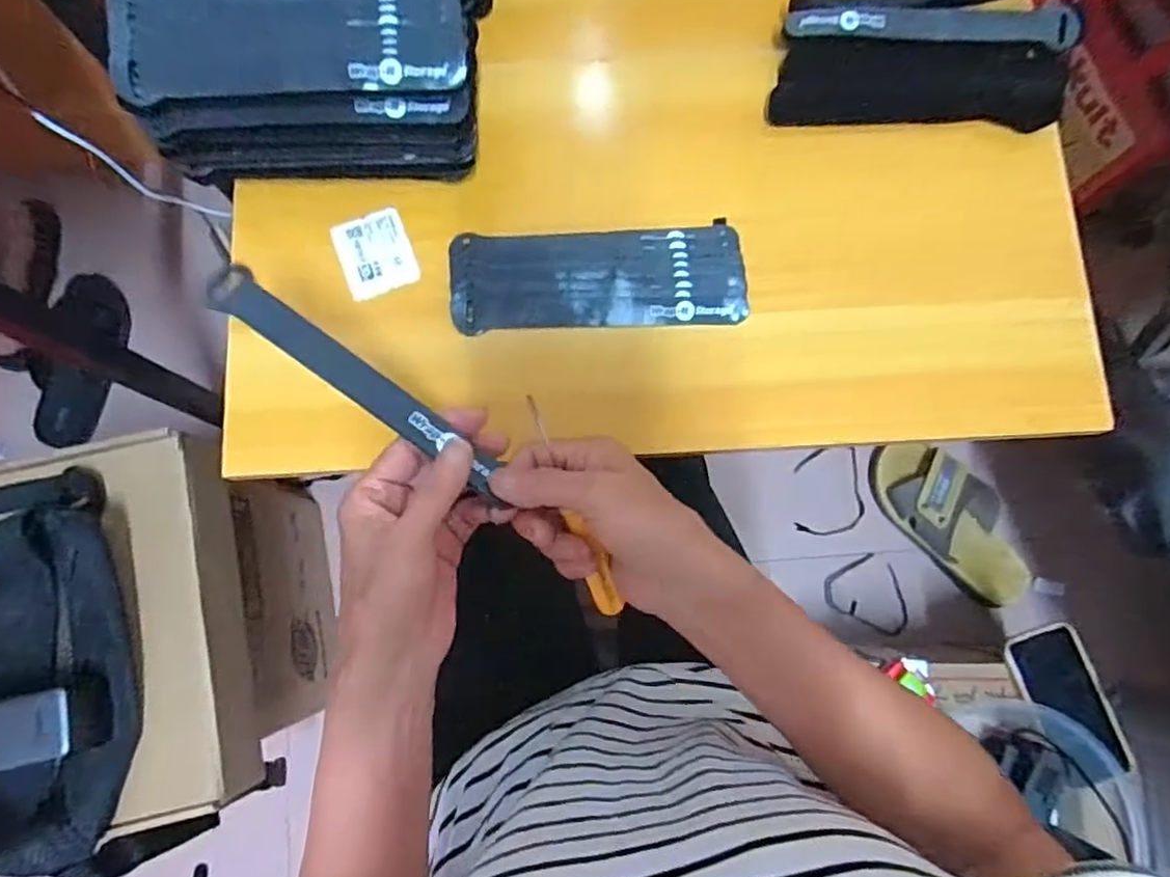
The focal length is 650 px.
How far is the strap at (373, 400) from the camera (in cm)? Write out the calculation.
Opposite edges: (217, 279), (490, 475)
Physical size: about 16.7 cm
Size in pixels = sqrt((490 - 217)^2 + (475 - 279)^2) = 336 px
Distance from the camera = focal length * physical size / size in pixels = 650 * 16.7 / 336 = 32.3 cm
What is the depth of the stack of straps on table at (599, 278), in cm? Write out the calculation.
Opposite edges: (448, 285), (745, 272)
Physical size: about 20.5 cm
Size in pixels = sqrt((745 - 448)^2 + (285 - 272)^2) = 297 px
Distance from the camera = focal length * physical size / size in pixels = 650 * 20.5 / 297 = 44.9 cm
